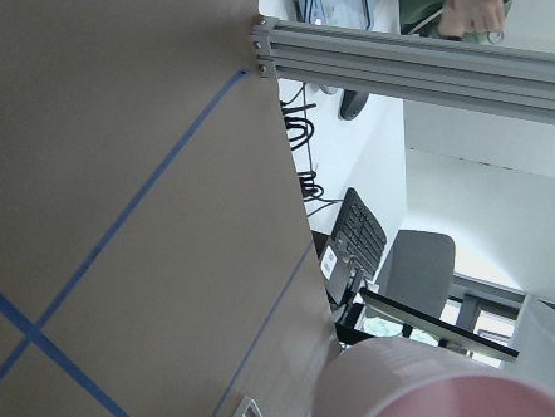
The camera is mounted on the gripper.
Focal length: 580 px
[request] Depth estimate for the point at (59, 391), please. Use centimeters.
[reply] ~52.1 cm
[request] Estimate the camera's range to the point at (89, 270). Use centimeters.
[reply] ~51.5 cm
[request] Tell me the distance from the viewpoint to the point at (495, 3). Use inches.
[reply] ~43.0 in
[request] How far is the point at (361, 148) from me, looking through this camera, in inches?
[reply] ~54.5 in
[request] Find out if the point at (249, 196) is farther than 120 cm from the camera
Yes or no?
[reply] No
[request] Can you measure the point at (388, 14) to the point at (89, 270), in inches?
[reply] ~40.5 in
